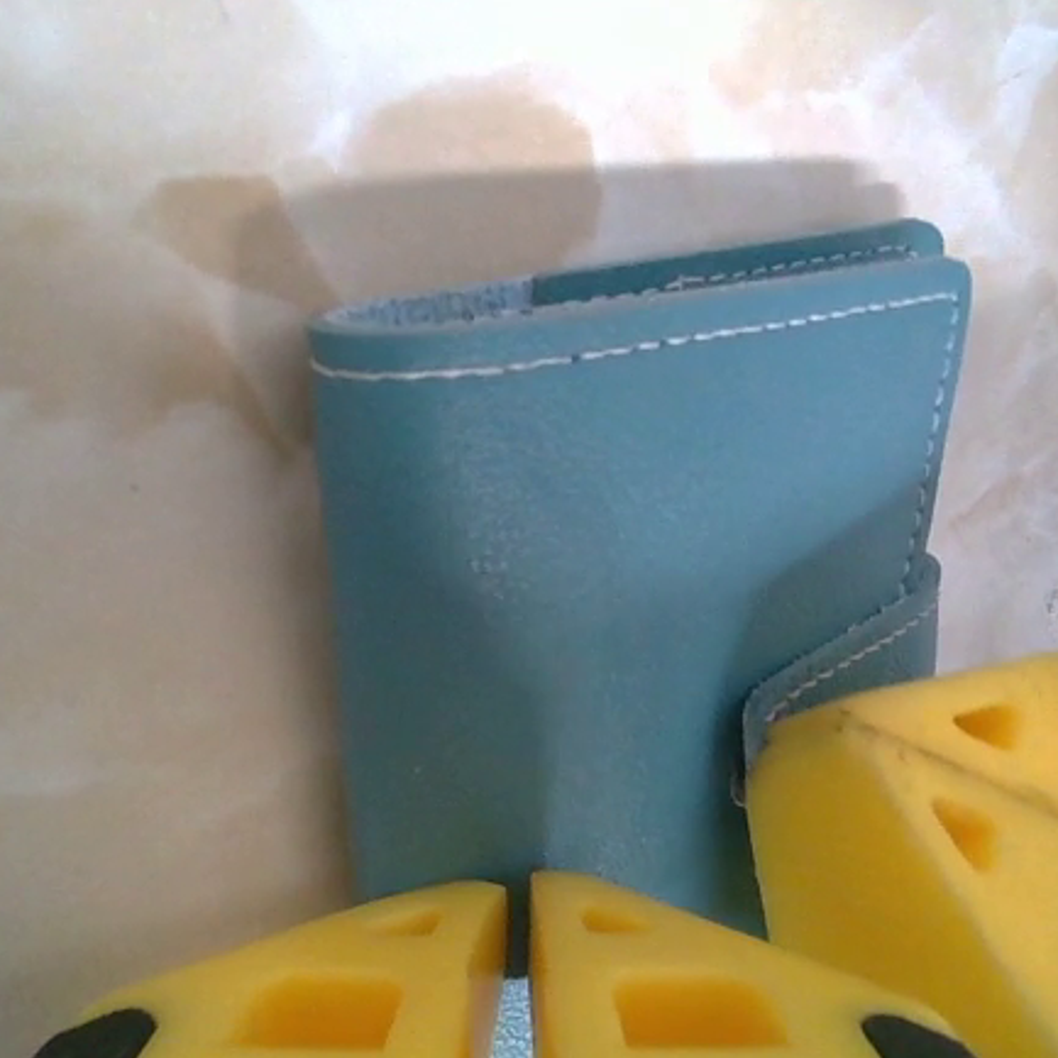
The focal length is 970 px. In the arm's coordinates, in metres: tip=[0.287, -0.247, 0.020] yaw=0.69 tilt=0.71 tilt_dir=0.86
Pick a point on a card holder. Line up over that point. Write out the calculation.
Card holder: pixel (612, 604)
Going straight down, the gripper lands at: (451, 870)
Offset right in the image ≈ 0.007 m
Offset up in the image ≈ 0.033 m
Image right, in the arm's axes = (cos(yaw), sin(yaw)) = (cos(0.69), sin(0.69)) = (0.771, 0.637)
Image up, in the arm's axes = (-sin(yaw), cos(yaw)) = (-0.637, 0.771)
Move = offset right * image right + offset up * image up = 0.007 * (0.771, 0.637) + 0.033 * (-0.637, 0.771) = (-0.016, 0.030) m
Goal = tip + move = (0.287, -0.247) + (-0.016, 0.030) = (0.271, -0.217) m
Distance to move = sqrt((-0.016)^2 + 0.030^2) = 0.034 m
Lined up to begin with (within 0.02 m)? 0.034 >= 0.02, so no
